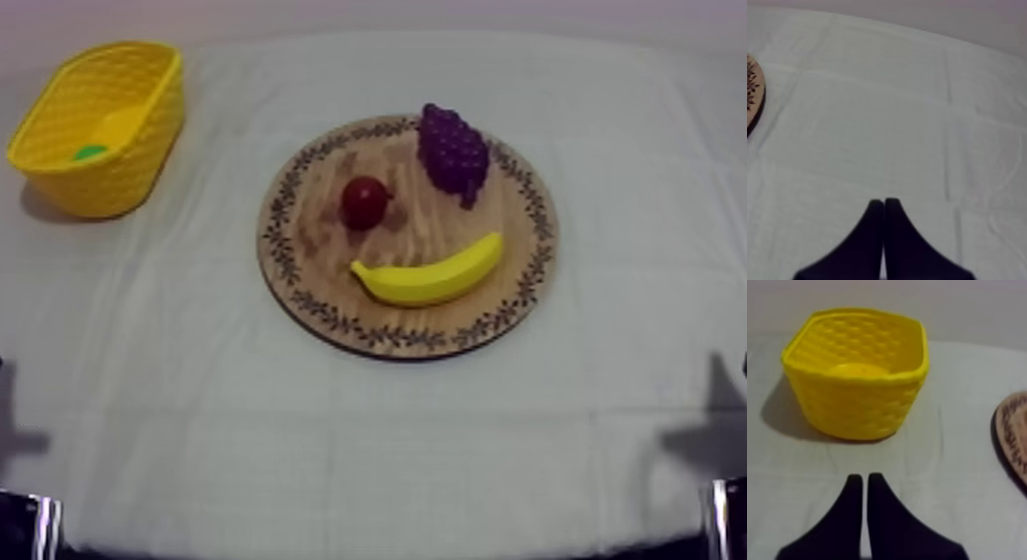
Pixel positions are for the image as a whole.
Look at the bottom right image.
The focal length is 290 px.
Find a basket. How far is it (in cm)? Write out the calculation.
Position in the image: (857, 406)
Edges: (785, 374), (927, 374)
Apparent size = 927 - 785 = 142 px
Real size ~ 17.5 cm
Distance from the camera = focal length * real size / apparent size = 290 * 17.5 / 142 = 35.7 cm
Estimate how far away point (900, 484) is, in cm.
35.2
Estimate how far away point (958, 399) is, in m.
0.501
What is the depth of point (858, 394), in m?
0.333
